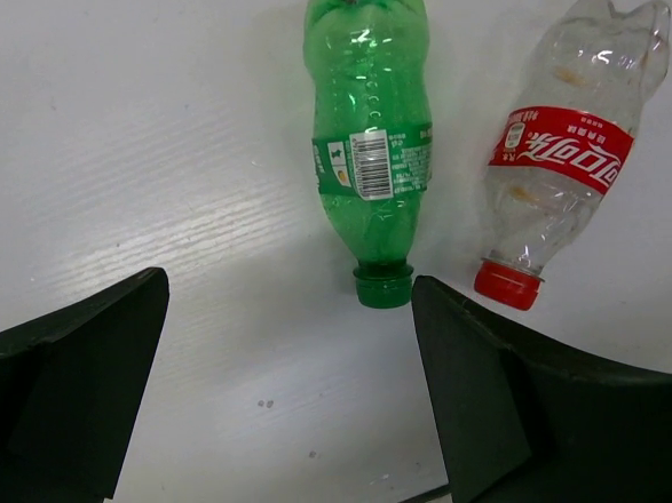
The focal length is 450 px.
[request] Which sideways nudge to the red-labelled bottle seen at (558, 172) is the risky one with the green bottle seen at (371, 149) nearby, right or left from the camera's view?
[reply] Left.
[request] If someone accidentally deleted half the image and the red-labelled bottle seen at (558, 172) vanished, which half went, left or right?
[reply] Right.
